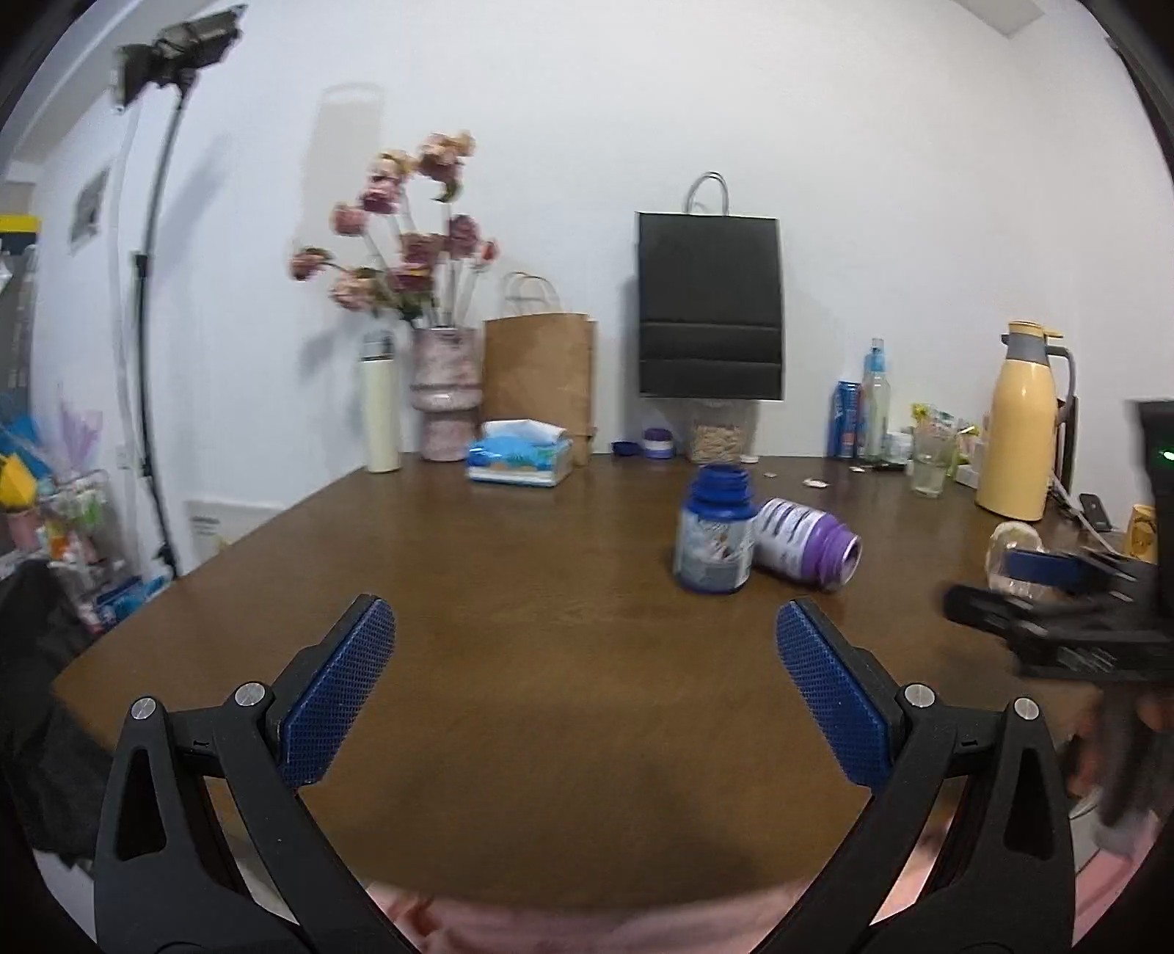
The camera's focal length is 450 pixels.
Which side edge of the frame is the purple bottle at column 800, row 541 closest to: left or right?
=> right
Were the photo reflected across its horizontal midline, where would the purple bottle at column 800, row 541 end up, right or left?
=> right
